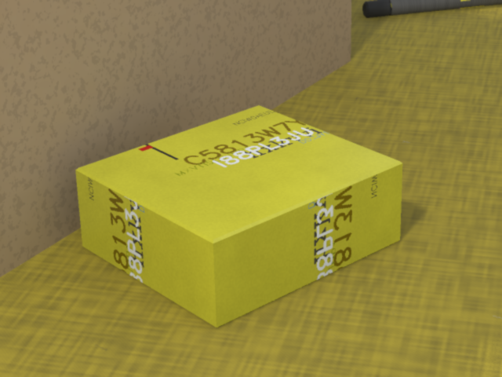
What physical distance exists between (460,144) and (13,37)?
0.194 metres

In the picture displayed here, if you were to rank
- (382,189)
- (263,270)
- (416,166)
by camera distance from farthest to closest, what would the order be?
(416,166) → (382,189) → (263,270)

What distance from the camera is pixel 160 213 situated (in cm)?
37.3

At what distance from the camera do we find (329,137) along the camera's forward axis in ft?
1.384

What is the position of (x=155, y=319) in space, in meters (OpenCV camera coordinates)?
(-0.029, 0.040, 0.374)

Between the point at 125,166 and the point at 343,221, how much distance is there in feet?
0.246

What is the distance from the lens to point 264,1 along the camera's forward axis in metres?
0.504

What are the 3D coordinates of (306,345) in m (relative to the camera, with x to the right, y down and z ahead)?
(0.016, 0.046, 0.359)

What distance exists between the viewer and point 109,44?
42.2cm

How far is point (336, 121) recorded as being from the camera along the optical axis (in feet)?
1.688

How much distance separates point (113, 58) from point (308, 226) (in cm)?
9.8

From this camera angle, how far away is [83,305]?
0.383 m

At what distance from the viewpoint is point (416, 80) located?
556mm

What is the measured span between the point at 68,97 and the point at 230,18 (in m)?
0.099

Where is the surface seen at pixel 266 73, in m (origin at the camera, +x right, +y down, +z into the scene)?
(0.007, -0.049, 0.518)

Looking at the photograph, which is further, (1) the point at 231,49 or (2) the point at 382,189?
(1) the point at 231,49

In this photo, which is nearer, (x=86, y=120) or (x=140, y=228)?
(x=140, y=228)

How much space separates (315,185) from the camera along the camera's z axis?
0.387 metres

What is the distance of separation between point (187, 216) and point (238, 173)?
3.4cm

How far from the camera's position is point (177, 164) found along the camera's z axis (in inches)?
15.92

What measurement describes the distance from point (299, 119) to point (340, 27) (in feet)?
0.231

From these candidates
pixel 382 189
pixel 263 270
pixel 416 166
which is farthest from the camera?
pixel 416 166
